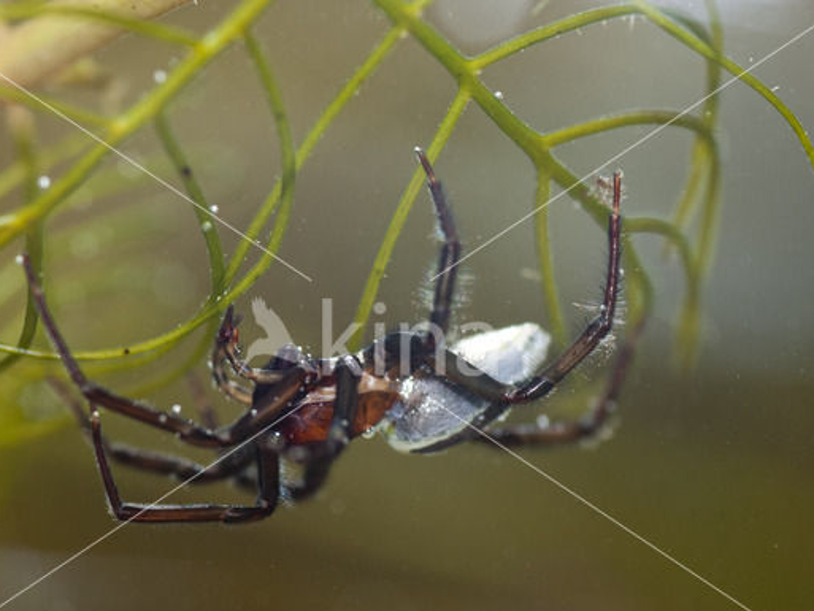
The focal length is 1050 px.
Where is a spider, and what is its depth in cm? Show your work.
Pixel: (351, 395)
Endpoints: (99, 453), (627, 343)
Apparent span = √((627 − 99)² + (453 − 343)²) = 539 px
Actual span ≈ 2.1 cm
Distance = focal length × actual span ÷ apparent span = 1050 × 2.1 ÷ 539 = 4.1 cm
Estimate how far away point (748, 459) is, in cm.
4.2
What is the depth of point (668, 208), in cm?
4.1
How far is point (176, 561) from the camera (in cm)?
4.4
